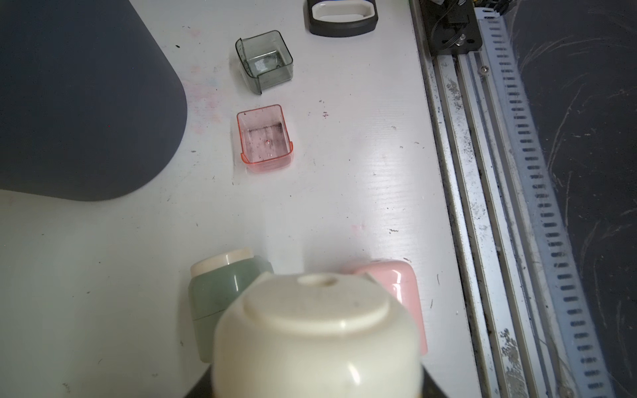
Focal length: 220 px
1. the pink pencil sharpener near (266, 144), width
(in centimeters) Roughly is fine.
Around 6 cm.
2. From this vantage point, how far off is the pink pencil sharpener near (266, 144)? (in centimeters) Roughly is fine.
Around 27 cm.
